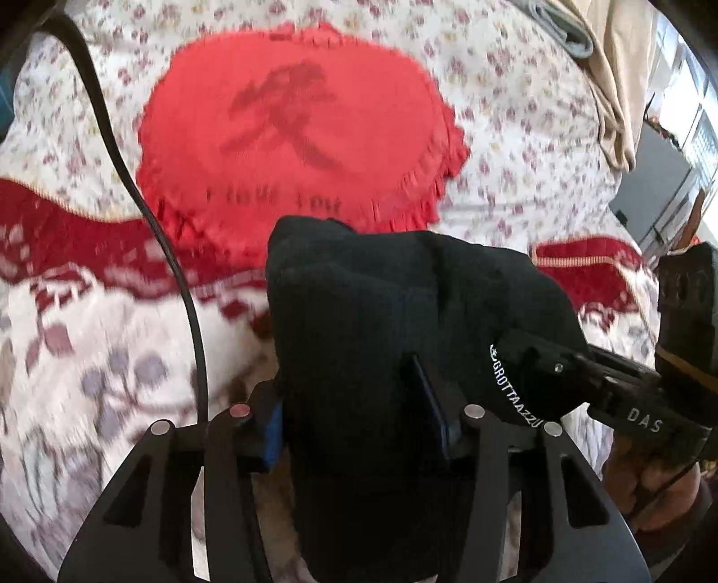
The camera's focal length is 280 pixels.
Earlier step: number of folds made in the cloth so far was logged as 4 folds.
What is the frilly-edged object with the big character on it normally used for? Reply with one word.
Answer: Cushioning
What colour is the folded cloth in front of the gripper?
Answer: Black
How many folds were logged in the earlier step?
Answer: The earlier step logged 4 folds.
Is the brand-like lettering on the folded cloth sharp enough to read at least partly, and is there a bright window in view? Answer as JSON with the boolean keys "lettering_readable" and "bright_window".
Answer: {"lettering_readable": true, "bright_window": true}
Which is farther out, the red frilled cushion located at (292, 135) or the floral sheet located at (516, 135)? Return JSON.
Answer: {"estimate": "floral sheet"}
